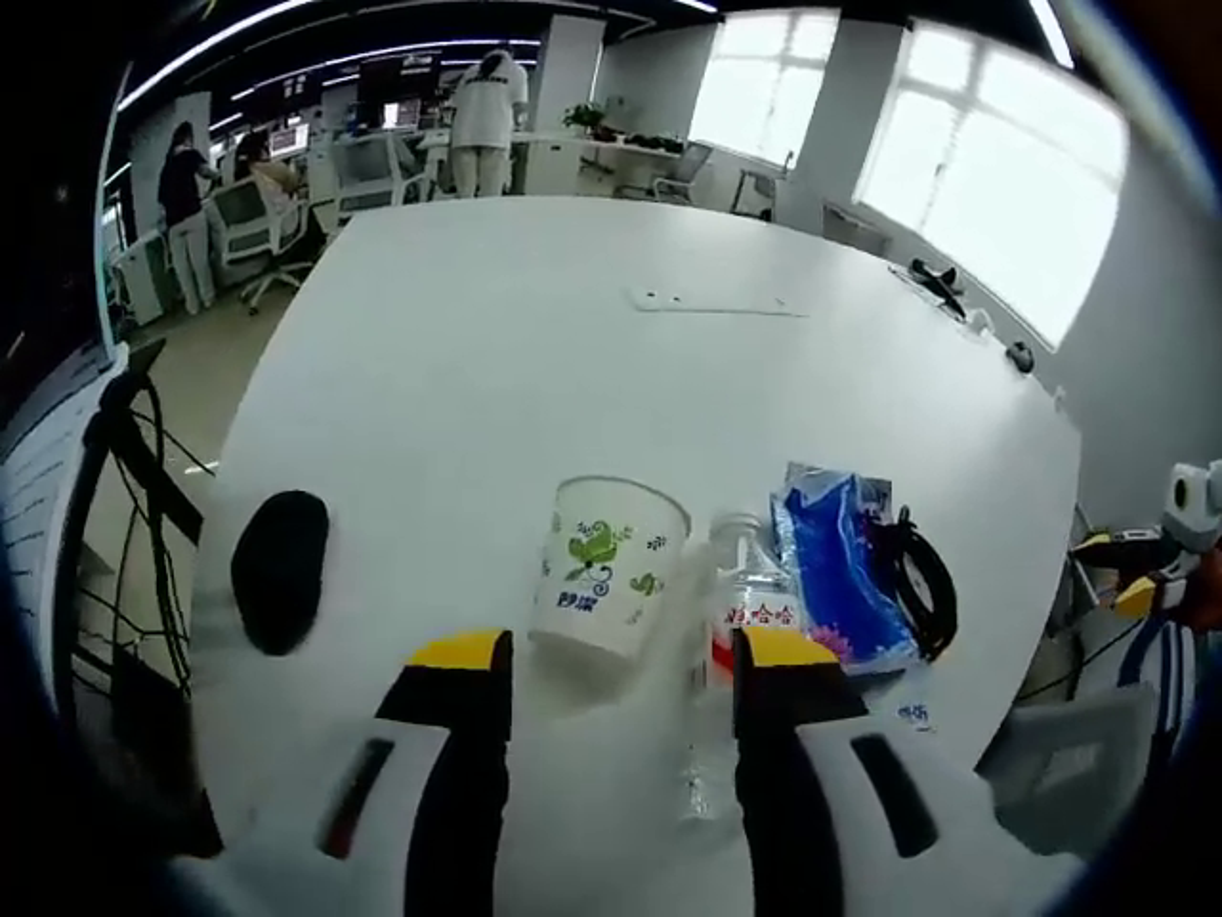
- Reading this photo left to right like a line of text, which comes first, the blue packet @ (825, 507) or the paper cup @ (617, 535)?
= the paper cup
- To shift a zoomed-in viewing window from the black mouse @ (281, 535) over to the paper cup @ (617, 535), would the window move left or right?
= right
